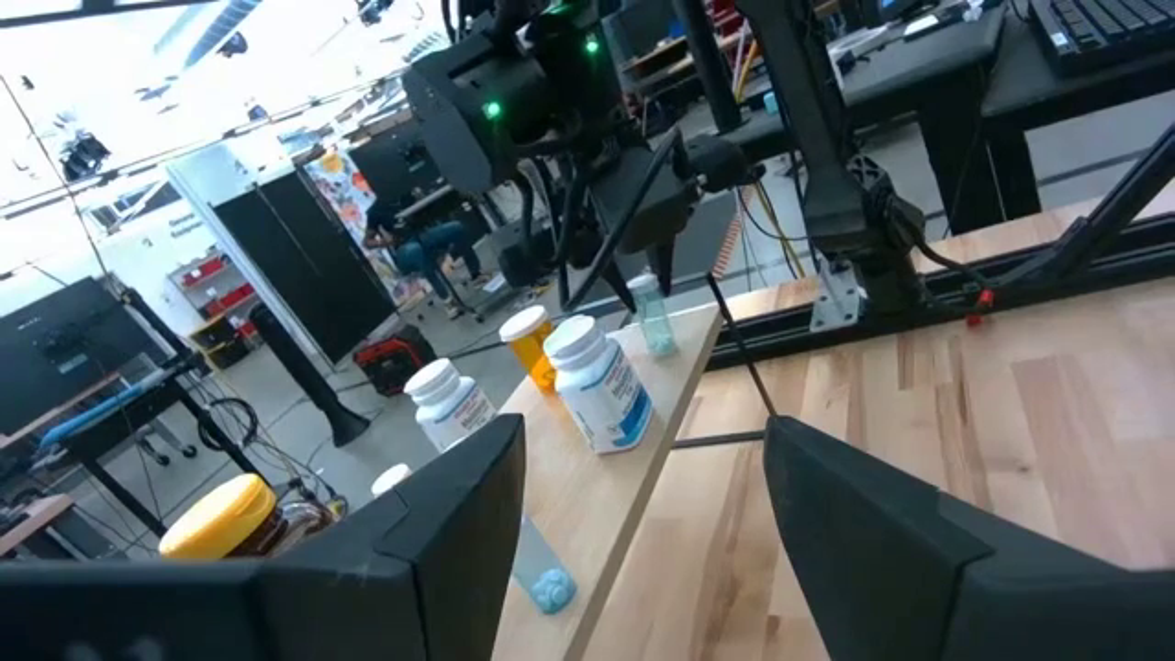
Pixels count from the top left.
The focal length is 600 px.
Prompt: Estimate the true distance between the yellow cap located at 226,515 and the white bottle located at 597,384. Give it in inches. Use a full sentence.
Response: The direct distance between the yellow cap located at 226,515 and the white bottle located at 597,384 works out to 8.0 in.

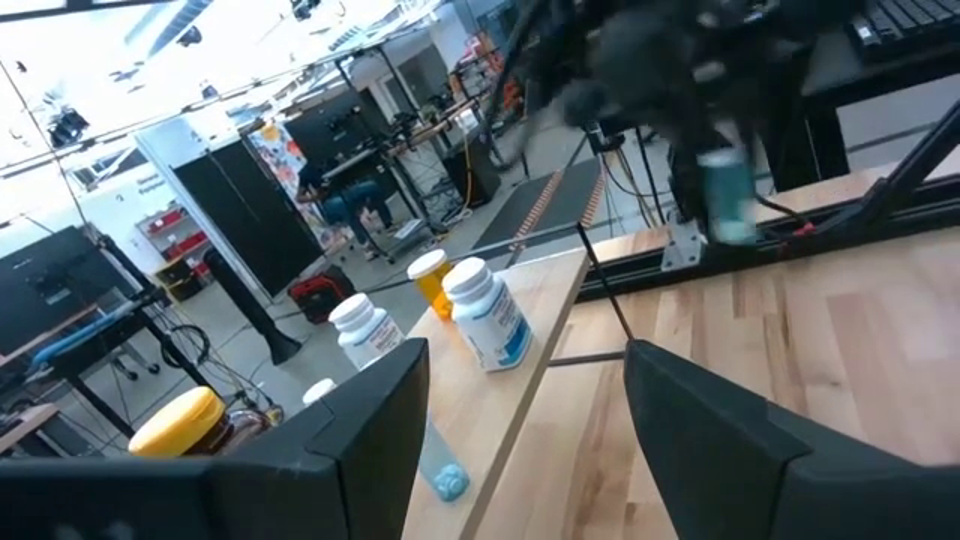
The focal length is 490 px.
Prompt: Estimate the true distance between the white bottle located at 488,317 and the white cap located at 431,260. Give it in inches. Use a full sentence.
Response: The direct distance between the white bottle located at 488,317 and the white cap located at 431,260 works out to 6.3 in.

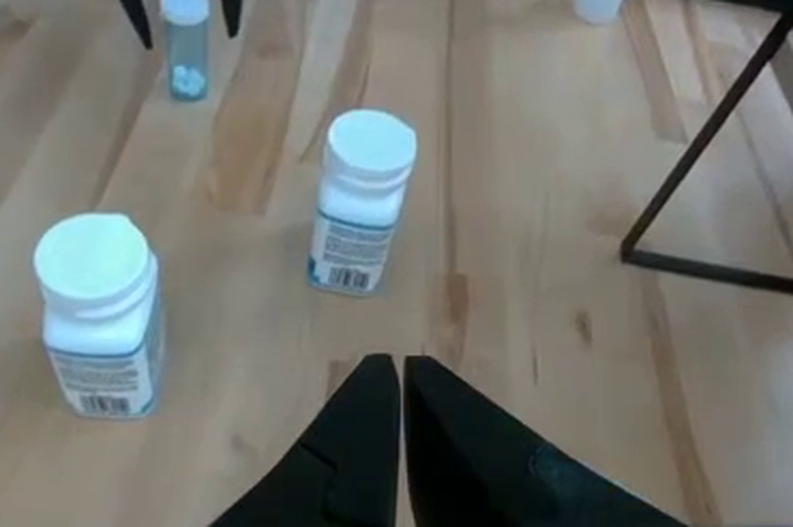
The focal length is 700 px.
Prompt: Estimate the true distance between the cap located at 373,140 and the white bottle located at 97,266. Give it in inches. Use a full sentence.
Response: The direct distance between the cap located at 373,140 and the white bottle located at 97,266 works out to 5.1 in.

